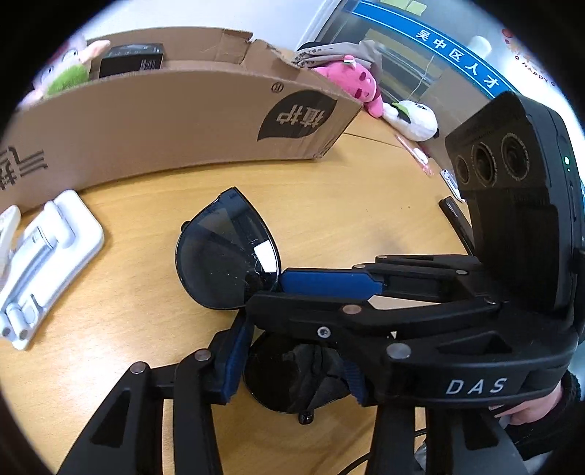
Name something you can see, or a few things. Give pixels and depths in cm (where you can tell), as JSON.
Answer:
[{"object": "pink plush", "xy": [357, 84], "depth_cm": 41.3}, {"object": "panda plush", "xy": [413, 119], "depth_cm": 48.6}, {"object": "cardboard box", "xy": [165, 121], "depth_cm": 10.6}, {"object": "pink pen", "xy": [413, 154], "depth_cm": 47.1}, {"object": "wooden table", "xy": [329, 205], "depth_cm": 21.7}, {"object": "white phone stand", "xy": [48, 256]}]

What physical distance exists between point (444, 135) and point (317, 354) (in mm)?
798

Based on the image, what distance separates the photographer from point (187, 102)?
10.4cm

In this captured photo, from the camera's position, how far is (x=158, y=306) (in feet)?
0.360

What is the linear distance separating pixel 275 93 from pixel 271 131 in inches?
1.46

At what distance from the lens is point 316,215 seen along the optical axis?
20.2 cm

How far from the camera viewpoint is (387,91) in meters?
0.660

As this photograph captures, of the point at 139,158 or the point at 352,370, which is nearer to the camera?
the point at 352,370

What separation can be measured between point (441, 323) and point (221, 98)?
0.167 meters

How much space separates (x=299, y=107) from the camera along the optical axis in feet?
0.500

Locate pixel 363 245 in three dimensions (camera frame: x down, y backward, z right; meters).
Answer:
(-0.007, -0.210, 0.068)

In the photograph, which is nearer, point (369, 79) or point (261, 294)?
point (261, 294)

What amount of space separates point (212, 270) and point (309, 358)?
0.070m

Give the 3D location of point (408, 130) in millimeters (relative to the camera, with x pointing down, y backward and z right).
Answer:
(-350, -515, 330)

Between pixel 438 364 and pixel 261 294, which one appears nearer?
pixel 438 364

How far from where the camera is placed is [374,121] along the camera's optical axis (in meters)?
0.481

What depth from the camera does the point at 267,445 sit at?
9.5cm

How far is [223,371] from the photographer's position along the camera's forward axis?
0.070 meters
